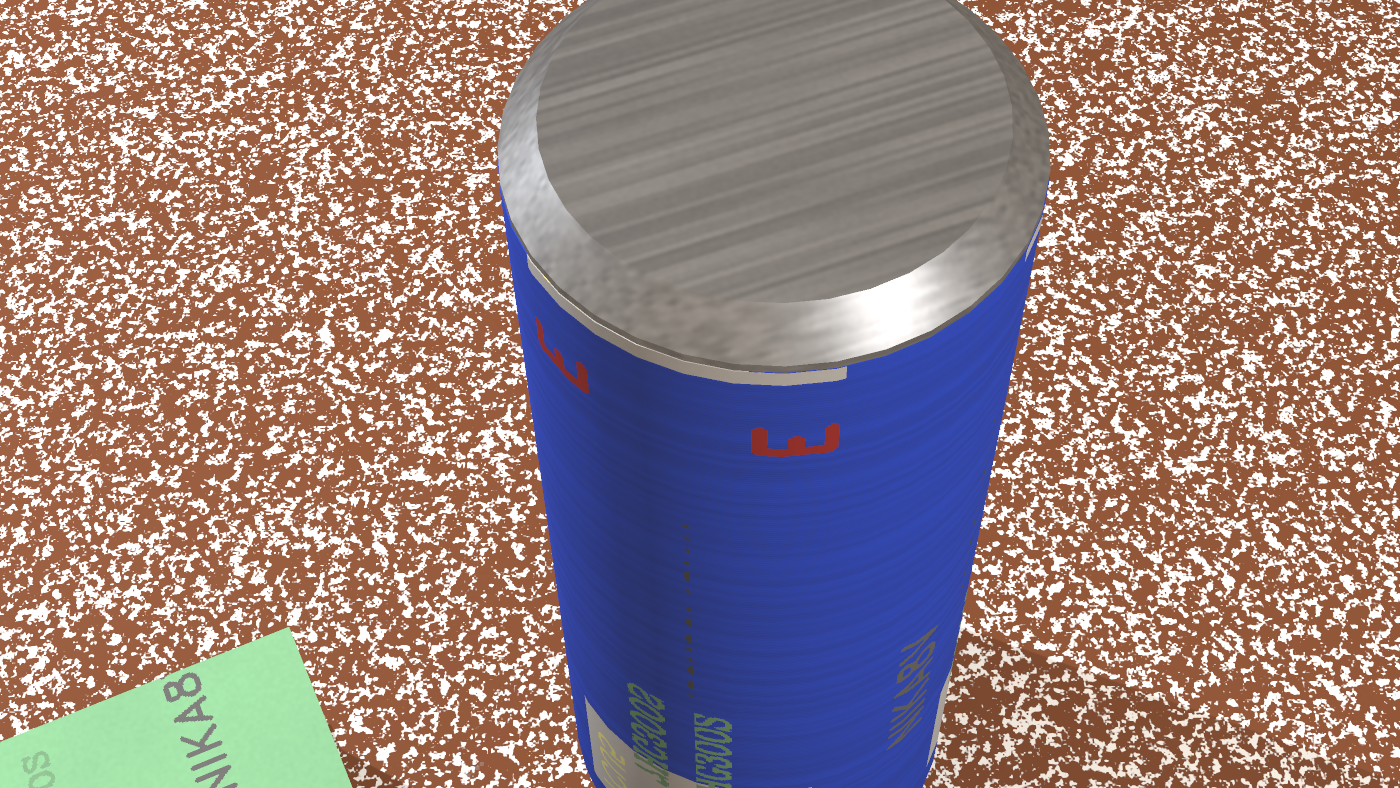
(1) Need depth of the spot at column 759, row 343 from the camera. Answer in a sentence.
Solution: From the lens, the spot at column 759, row 343 is about 18.1 cm away.
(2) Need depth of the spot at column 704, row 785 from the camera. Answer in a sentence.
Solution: From the lens, the spot at column 704, row 785 is about 26.1 cm away.
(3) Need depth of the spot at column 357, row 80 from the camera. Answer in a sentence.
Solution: From the lens, the spot at column 357, row 80 is about 37.8 cm away.
